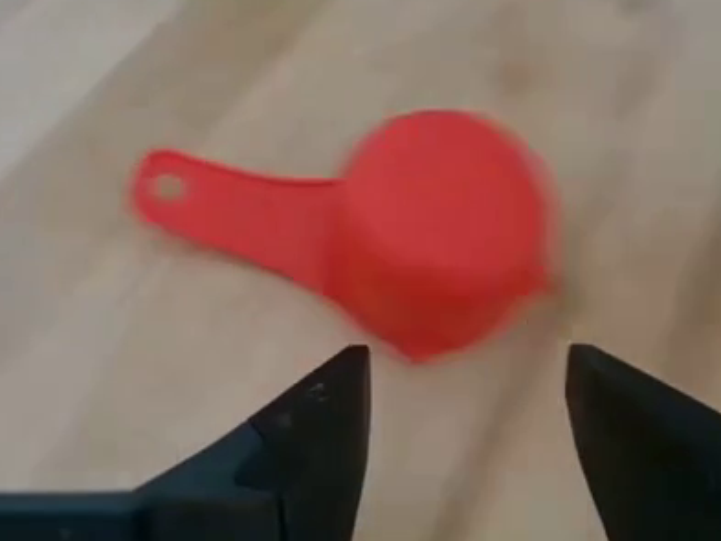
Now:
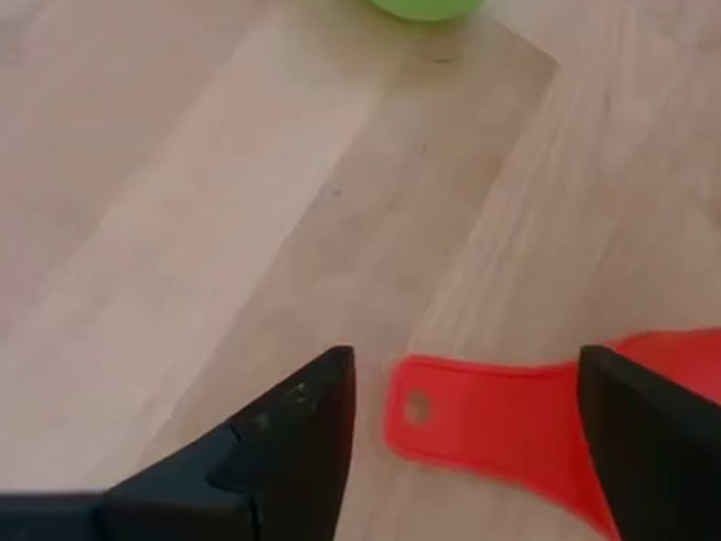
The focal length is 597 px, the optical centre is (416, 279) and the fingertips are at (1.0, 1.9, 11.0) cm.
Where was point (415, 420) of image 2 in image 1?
[166, 199]
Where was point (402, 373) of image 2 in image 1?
[152, 160]
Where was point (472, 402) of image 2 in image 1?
[230, 198]
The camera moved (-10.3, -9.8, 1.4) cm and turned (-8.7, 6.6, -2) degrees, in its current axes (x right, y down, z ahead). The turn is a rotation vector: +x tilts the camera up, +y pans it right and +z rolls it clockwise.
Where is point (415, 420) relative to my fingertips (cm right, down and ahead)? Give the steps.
Match in image 1: (166, 199)
Lens distortion: small
With the camera's turn undone = (166, 199) rotated by (8.7, -6.6, 2) degrees = (75, 85)
Parallax in x = 75 − 415 = -340 px
Pixels from centre = 75 − 416 = -341 px
Depth = (focal length × move right − pixels from centre × move ahead) ÷ parallax = (597 × (-10.3) − (-341) × 1.4) ÷ (-340) = (-6149.1 − (-477.4)) ÷ (-340) = -5671.7 ÷ (-340) = 16.7 cm
Right of the camera = (x − centre x) × depth ÷ focal length = (415 − 416) × 16.7 ÷ 597 = 0.0 cm
Down from the camera = (y − centre y) × depth ÷ focal length = (420 − 279) × 16.7 ÷ 597 = 3.9 cm
Offset = (right, down, depth) − fingertips = (0.0, 3.9, 16.7) − (1.0, 1.9, 11.0) = (-1.0, 2.0, 5.7) cm
Between the fingers? no
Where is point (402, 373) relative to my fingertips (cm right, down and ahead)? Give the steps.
Match in image 1: (152, 160)
Lens distortion: small
With the camera's turn undone = (152, 160) rotated by (8.7, -6.6, 2) degrees = (57, 39)
Parallax in x = 57 − 402 = -345 px
Pixels from centre = 57 − 416 = -359 px
Depth = (focal length × move right − pixels from centre × move ahead) ÷ parallax = (597 × (-10.3) − (-359) × 1.4) ÷ (-345) = (-6149.1 − (-502.6)) ÷ (-345) = -5646.5 ÷ (-345) = 16.4 cm
Right of the camera = (x − centre x) × depth ÷ focal length = (402 − 416) × 16.4 ÷ 597 = -0.4 cm
Down from the camera = (y − centre y) × depth ÷ focal length = (373 − 279) × 16.4 ÷ 597 = 2.6 cm
Offset = (right, down, depth) − fingertips = (-0.4, 2.6, 16.4) − (1.0, 1.9, 11.0) = (-1.4, 0.7, 5.4) cm
Between the fingers? no
